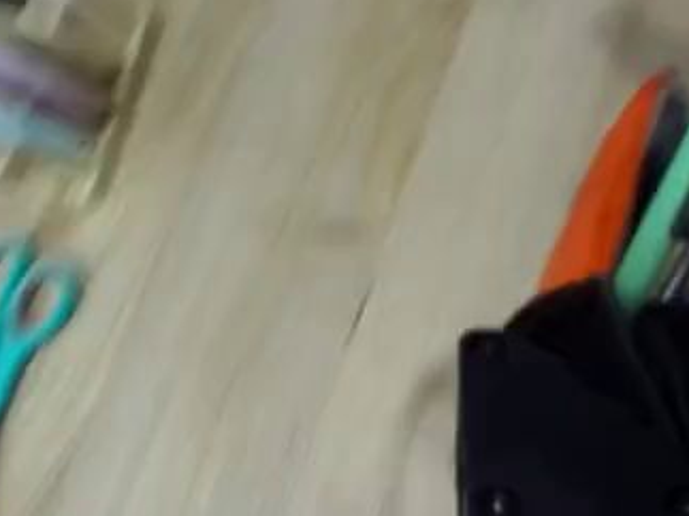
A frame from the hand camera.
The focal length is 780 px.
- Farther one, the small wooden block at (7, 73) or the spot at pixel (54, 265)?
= spot at pixel (54, 265)
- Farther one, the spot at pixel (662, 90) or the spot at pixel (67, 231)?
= spot at pixel (67, 231)
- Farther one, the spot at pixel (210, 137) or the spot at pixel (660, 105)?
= spot at pixel (210, 137)
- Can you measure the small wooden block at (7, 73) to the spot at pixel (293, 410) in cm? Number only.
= 24.0
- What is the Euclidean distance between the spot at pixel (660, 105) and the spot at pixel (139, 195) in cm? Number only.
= 32.0
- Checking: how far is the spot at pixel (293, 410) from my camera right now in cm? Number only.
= 44.5
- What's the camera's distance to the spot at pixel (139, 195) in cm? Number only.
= 50.9
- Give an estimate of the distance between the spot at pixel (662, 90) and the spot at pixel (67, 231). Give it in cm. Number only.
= 37.1
